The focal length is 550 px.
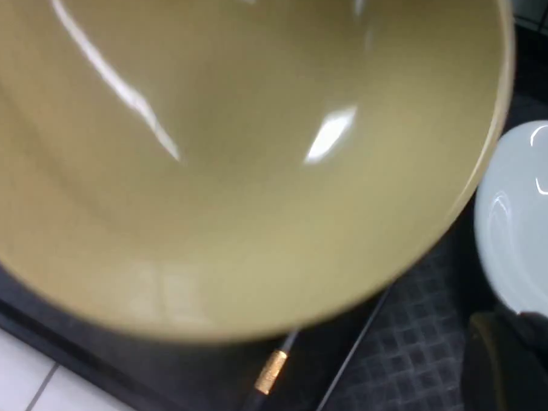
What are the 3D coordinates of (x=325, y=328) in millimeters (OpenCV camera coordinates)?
(26, 62, 276)

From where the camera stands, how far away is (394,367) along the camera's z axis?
0.27m

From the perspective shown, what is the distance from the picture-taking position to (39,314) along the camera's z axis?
28.8cm

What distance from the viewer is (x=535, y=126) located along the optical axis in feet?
0.95

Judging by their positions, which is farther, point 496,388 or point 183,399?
point 183,399

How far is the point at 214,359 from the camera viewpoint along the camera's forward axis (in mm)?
273

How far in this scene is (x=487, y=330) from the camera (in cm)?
9.8

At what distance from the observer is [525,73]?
1.147 feet

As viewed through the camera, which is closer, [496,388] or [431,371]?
[496,388]

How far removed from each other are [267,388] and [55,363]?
0.10m

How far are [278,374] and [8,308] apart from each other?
0.464 ft

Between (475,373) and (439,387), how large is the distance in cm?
18.6

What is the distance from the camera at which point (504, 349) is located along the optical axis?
9.1cm

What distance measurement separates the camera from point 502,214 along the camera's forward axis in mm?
281

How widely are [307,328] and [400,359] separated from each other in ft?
0.16

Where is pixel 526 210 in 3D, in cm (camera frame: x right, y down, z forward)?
(13.7, 0.2, 29.1)

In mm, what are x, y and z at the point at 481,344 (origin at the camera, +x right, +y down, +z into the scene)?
(36, 24, 94)

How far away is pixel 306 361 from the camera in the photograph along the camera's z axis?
269 mm

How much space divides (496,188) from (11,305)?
25.6 centimetres
